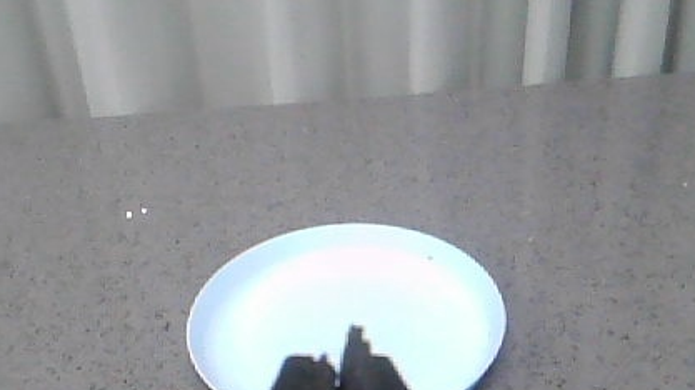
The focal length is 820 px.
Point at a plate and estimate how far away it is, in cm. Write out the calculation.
Pixel: (290, 297)
Edge pixels: (189, 320), (505, 320)
Size in pixels = 505 - 189 = 316 px
True size: about 18.4 cm
Depth = focal length * true size / size in pixels = 820 * 18.4 / 316 = 47.7 cm
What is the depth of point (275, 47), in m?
0.745
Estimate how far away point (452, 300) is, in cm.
50.4
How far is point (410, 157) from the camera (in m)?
0.669
